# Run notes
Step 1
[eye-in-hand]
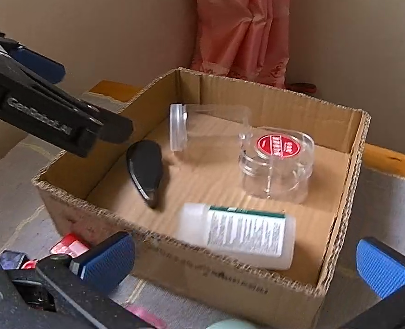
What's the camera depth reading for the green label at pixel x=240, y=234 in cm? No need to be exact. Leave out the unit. 23
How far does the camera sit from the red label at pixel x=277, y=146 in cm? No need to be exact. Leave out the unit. 34
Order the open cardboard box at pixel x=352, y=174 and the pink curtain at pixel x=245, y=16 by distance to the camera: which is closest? open cardboard box
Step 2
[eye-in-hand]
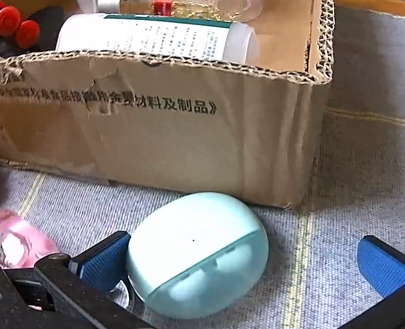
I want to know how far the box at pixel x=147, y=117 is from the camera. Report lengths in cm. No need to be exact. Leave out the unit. 13
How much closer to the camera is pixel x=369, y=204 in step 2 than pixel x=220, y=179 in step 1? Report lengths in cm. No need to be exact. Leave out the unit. 21
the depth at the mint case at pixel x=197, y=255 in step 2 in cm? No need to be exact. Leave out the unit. 11
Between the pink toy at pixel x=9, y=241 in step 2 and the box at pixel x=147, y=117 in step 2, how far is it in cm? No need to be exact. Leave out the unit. 8
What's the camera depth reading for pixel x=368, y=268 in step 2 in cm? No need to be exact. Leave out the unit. 12
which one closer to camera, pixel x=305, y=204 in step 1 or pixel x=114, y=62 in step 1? pixel x=305, y=204 in step 1
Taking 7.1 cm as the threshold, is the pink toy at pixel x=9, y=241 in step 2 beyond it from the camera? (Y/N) Y.
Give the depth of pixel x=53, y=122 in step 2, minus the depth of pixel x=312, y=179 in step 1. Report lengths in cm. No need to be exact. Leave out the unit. -22
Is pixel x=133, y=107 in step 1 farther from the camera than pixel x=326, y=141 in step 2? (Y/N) Y.
